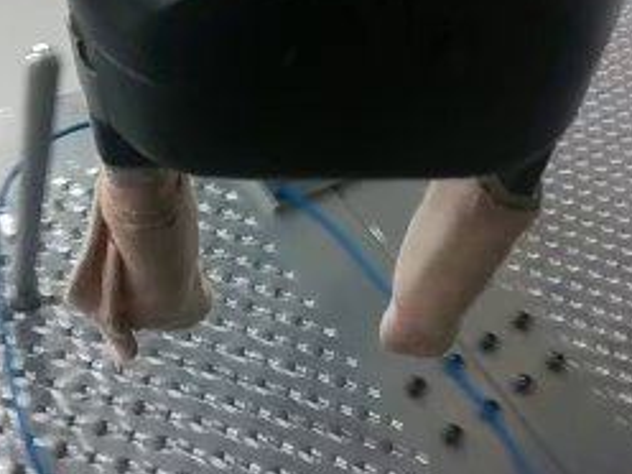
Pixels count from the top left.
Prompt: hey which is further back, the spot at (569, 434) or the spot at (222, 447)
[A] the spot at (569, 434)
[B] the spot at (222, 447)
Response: A

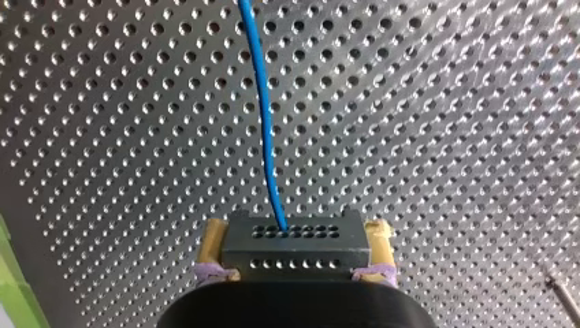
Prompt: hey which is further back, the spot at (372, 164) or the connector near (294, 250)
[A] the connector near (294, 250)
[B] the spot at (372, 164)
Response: B

